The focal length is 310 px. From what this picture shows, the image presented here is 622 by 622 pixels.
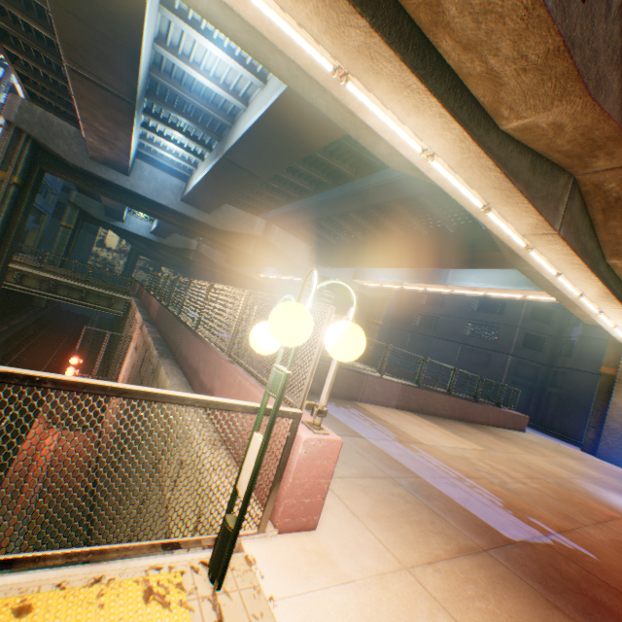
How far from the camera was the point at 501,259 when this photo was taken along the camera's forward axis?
14.5 metres

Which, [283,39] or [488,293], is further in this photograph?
[488,293]

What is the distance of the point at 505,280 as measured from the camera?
18.7 meters

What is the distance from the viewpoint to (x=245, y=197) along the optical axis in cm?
2252

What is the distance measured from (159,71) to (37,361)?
82.1 feet

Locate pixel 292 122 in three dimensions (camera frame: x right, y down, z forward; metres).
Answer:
(-0.58, -5.74, 9.48)

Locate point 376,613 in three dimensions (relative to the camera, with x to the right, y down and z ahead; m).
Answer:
(0.50, 2.29, 2.35)

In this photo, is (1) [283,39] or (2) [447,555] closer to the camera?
(2) [447,555]

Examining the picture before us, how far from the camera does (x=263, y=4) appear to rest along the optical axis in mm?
4480

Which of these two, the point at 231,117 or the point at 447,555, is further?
the point at 231,117

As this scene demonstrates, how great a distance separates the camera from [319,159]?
44.8ft

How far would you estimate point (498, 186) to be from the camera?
6.95 metres

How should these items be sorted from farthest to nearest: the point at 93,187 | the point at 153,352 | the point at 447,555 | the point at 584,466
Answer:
the point at 93,187, the point at 584,466, the point at 153,352, the point at 447,555

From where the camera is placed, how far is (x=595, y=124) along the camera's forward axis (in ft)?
18.8

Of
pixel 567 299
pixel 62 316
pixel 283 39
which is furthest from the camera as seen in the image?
pixel 62 316

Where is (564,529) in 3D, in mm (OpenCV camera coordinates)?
(4242, 3656, 5211)

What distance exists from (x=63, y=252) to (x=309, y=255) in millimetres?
33822

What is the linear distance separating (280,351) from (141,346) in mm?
11948

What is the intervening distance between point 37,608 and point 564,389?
3578 cm

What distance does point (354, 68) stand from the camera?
514 cm

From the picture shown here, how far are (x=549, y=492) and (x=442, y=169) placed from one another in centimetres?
772

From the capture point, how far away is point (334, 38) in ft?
15.5

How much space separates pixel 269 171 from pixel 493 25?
32.6 ft
